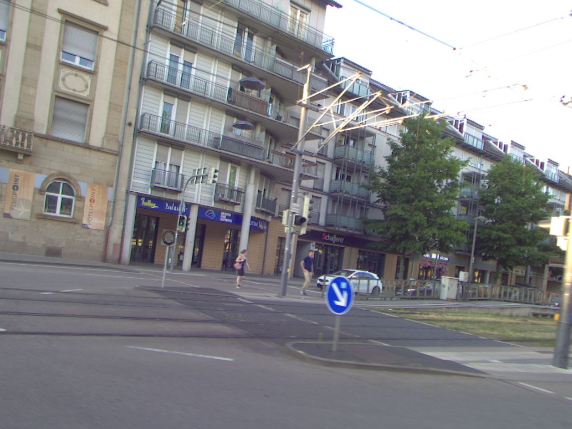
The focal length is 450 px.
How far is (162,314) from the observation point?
927cm

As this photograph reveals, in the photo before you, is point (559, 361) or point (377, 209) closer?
point (559, 361)

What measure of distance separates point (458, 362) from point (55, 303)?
799 cm

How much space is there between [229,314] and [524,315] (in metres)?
19.4

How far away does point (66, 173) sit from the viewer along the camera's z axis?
2232cm

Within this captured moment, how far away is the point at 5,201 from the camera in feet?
68.1

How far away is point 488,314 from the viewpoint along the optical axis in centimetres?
2160

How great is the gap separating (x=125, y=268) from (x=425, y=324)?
15.8m

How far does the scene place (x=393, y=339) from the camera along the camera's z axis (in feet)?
33.3

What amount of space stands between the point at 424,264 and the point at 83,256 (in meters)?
33.6

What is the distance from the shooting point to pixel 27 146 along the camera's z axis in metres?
21.0

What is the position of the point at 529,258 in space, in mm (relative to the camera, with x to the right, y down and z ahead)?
(23684, 4164, 44203)

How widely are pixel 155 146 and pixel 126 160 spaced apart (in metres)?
1.93

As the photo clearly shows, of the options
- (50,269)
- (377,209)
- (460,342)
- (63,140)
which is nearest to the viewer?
(460,342)

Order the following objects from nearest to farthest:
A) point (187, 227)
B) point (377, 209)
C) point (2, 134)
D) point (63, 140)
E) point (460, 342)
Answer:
point (460, 342)
point (2, 134)
point (63, 140)
point (187, 227)
point (377, 209)

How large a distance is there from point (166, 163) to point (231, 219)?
5.50 m

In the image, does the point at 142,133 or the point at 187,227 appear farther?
the point at 187,227

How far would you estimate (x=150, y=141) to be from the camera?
25.1 meters

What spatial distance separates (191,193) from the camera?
2653 cm

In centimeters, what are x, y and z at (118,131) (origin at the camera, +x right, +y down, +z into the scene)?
(-884, -417, 2379)

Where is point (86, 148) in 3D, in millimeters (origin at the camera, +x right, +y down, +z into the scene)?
(-10108, -3187, 22806)

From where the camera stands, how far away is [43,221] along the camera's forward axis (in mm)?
21659

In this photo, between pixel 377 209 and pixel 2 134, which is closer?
pixel 2 134
